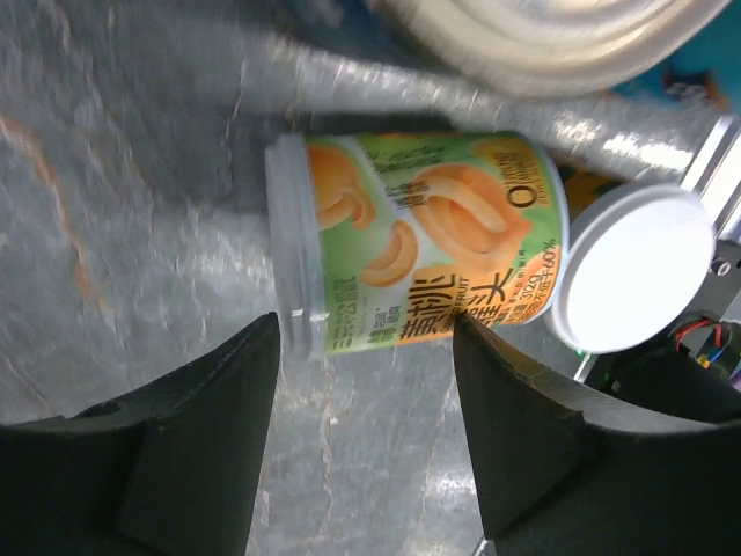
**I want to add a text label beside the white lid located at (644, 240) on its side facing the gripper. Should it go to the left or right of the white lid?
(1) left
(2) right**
1

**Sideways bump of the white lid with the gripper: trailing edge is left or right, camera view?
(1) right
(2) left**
2

